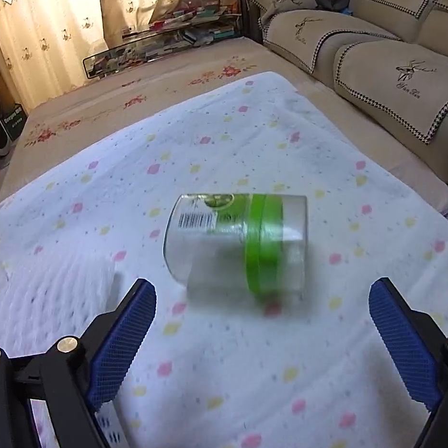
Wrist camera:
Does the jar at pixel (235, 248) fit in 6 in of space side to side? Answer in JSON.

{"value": true}

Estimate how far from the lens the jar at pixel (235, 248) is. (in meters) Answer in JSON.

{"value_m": 0.138}

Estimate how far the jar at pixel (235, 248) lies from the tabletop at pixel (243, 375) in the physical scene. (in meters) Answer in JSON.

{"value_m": 0.067}

